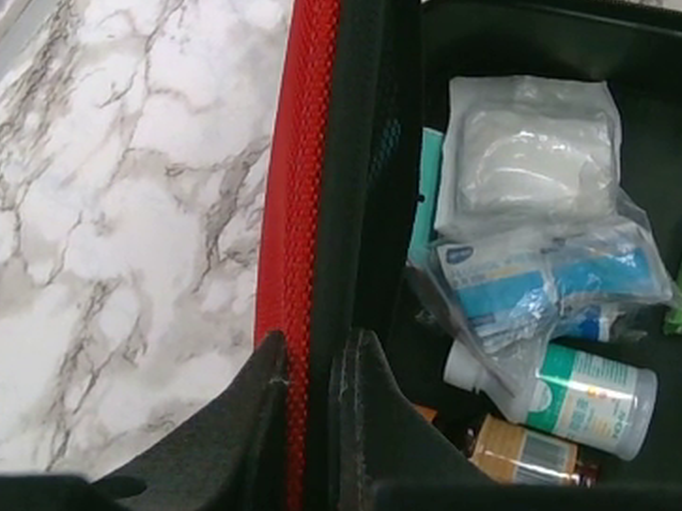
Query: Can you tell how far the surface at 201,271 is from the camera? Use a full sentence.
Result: The range from the camera to the surface at 201,271 is 46.4 cm.
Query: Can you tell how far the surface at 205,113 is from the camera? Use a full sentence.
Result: The range from the camera to the surface at 205,113 is 47.8 cm.
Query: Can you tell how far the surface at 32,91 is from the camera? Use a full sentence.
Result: The range from the camera to the surface at 32,91 is 51.5 cm.
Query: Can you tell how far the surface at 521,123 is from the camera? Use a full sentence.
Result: The range from the camera to the surface at 521,123 is 38.4 cm.
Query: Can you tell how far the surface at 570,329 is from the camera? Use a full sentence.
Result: The range from the camera to the surface at 570,329 is 36.2 cm.
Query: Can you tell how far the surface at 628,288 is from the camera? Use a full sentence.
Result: The range from the camera to the surface at 628,288 is 34.2 cm.
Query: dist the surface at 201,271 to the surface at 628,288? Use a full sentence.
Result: As the crow flies, the surface at 201,271 to the surface at 628,288 is 25.3 cm.
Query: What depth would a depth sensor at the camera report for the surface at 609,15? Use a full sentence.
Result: The distance from the camera to the surface at 609,15 is 33.8 cm.
